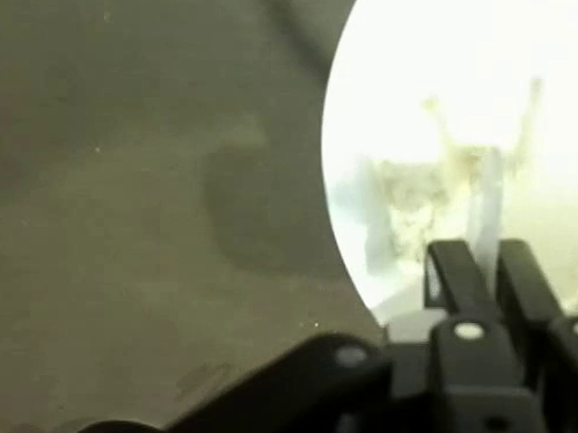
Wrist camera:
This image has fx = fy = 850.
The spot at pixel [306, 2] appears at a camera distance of 26 cm.
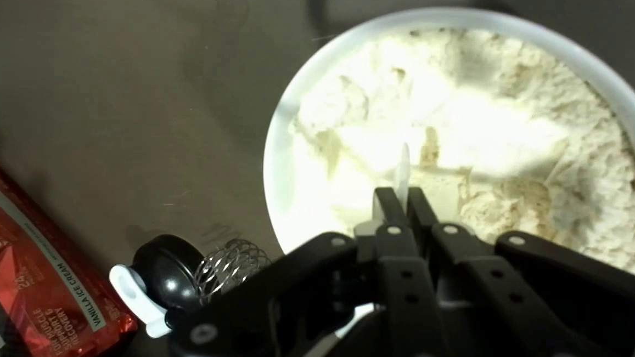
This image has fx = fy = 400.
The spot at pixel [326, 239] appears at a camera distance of 12 cm.
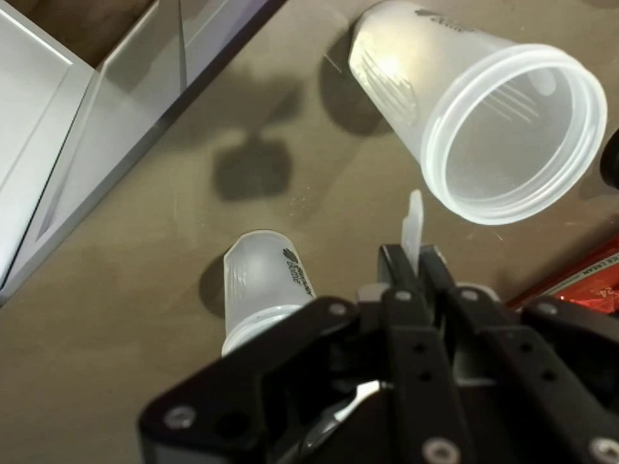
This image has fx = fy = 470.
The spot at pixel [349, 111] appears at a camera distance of 40 cm.
